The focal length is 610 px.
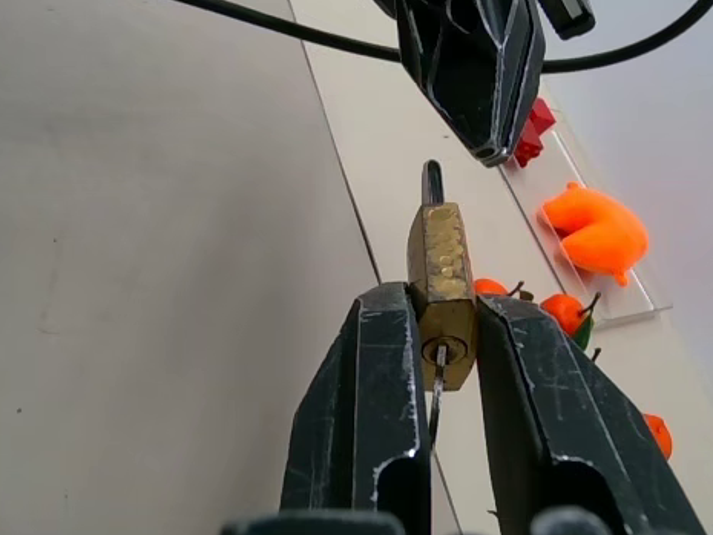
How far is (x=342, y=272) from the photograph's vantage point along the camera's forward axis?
1.141ft

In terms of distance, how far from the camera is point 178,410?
243mm

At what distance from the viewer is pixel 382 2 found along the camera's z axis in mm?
172

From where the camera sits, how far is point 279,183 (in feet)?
1.171

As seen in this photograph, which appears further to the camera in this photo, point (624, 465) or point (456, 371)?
point (456, 371)

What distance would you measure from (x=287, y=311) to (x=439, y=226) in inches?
7.73

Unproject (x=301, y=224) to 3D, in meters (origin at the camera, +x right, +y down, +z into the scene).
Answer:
(-0.030, -0.025, 0.349)

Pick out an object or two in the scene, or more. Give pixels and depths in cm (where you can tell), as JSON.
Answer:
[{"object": "padlock", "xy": [442, 281], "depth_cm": 10.1}, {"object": "key", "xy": [434, 379]}]

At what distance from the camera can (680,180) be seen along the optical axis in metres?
0.578

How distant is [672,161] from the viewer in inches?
23.05

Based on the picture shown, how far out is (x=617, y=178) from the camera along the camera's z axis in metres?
0.623

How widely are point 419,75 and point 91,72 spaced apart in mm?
242

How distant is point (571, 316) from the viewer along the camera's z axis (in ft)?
1.410

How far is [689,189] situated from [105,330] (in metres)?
0.546

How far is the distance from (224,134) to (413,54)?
241mm

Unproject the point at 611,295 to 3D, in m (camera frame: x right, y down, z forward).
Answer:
(0.232, 0.025, 0.534)

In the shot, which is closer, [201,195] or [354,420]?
[354,420]

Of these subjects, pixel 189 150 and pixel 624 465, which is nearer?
pixel 624 465
